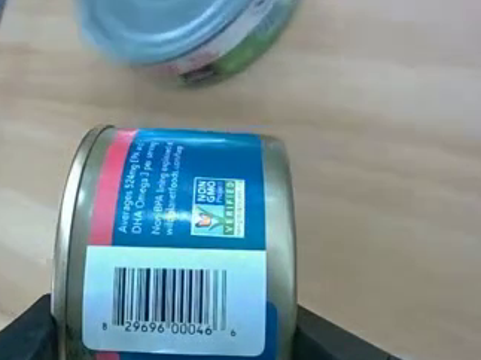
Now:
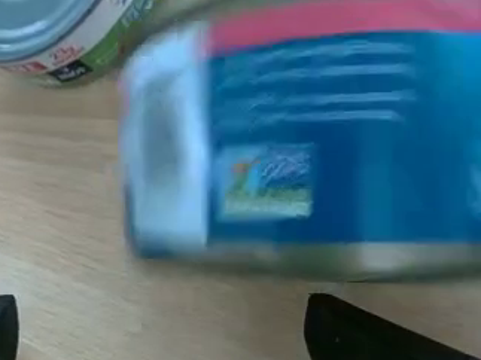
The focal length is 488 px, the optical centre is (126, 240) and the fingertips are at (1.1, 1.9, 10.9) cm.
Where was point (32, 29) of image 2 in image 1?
[171, 34]
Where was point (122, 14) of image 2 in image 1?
[258, 23]
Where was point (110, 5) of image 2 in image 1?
[251, 14]
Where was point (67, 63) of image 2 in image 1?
[201, 66]
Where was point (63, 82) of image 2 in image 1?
[188, 83]
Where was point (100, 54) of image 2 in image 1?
[232, 59]
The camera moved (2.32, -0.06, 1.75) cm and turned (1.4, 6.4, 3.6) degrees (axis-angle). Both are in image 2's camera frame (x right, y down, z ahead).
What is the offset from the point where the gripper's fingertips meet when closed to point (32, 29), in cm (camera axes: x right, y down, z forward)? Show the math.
In image 1: (171, 34)
Lens distortion: small
Corrected for the turn = (171, 34) rotated by (-1.4, -6.4, -3.6) degrees = (104, 48)
Shift in x = 104 - 32 = 72 px
Pixels from centre = 104 - 126 = -22 px
Depth = (focal length * move right - pixels from centre * move ahead) / shift = (488 * 2.32 - (-22) * 1.75) / 72 = (1132.16 - (-38.5)) / 72 = 1170.66 / 72 = 16.3 cm
Right of the camera = (x - centre x) * depth / focal length = (32 - 126) * 16.3 / 488 = -3.1 cm
Down from the camera = (y - centre y) * depth / focal length = (29 - 240) * 16.3 / 488 = -7.0 cm
From the fingertips = (right, down, depth) - fingertips = (-3.1, -7.0, 16.3) - (1.1, 1.9, 10.9) = (-4.2, -8.9, 5.4) cm
Would closing now pinch that exact spot? no
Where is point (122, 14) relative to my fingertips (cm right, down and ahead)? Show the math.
In image 1: (258, 23)
Lens distortion: small
Corrected for the turn = (258, 23) rotated by (-1.4, -6.4, -3.6) degrees = (187, 36)
Shift in x = 187 - 122 = 65 px
Pixels from centre = 187 - 126 = 61 px
Depth = (focal length * move right - pixels from centre * move ahead) / shift = (488 * 2.32 - 61 * 1.75) / 65 = (1132.16 - 106.75) / 65 = 1025.41 / 65 = 15.8 cm
Right of the camera = (x - centre x) * depth / focal length = (122 - 126) * 15.8 / 488 = -0.1 cm
Down from the camera = (y - centre y) * depth / focal length = (14 - 240) * 15.8 / 488 = -7.3 cm
From the fingertips = (right, down, depth) - fingertips = (-0.1, -7.3, 15.8) - (1.1, 1.9, 10.9) = (-1.2, -9.2, 4.9) cm
Would closing now pinch that exact spot? no
